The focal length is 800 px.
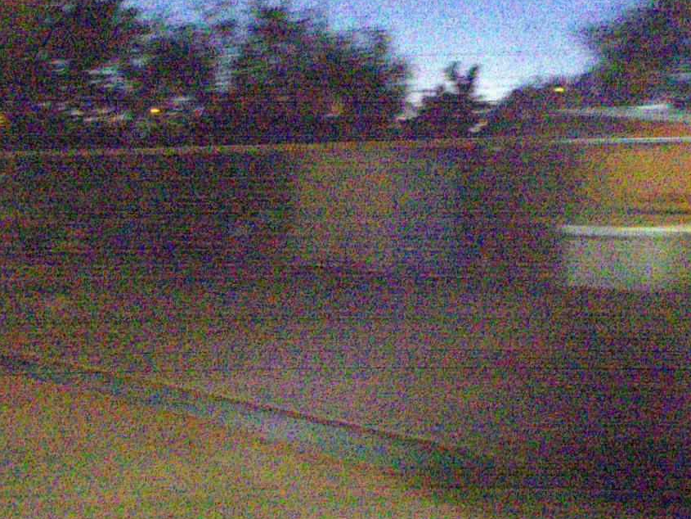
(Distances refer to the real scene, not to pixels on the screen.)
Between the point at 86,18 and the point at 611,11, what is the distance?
17.4m

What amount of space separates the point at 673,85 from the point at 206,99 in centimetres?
1556

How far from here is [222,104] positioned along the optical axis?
25.2 metres

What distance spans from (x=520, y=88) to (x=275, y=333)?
29514 millimetres

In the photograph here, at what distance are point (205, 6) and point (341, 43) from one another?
465 cm

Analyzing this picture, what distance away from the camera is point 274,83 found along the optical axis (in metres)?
22.5

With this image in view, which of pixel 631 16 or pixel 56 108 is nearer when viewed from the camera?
pixel 631 16

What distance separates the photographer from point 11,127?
29.6 meters

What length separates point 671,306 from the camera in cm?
413

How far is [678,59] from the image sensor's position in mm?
17174

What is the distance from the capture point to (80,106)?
2869cm

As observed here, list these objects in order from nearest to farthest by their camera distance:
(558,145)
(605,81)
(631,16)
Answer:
1. (558,145)
2. (631,16)
3. (605,81)

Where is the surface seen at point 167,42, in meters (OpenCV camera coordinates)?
(-5.63, -6.72, 26.38)

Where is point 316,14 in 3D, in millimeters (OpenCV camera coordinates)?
(-849, -7109, 24113)

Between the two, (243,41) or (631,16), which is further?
(243,41)

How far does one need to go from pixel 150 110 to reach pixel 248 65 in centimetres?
380

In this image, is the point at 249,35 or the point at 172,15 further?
the point at 172,15

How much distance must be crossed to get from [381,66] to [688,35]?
8.46 meters

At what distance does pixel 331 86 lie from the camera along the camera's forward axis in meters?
20.3

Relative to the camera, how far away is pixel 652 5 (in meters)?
14.7

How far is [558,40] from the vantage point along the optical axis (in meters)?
4.00

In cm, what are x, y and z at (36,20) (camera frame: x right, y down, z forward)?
(-966, -734, 2652)

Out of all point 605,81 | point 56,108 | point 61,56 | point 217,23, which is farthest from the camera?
point 56,108
